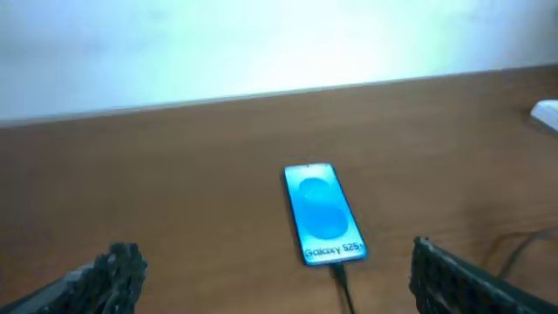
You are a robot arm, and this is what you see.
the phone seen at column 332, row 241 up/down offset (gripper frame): down by 16.7 centimetres
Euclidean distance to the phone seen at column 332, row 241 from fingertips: 26.1 centimetres
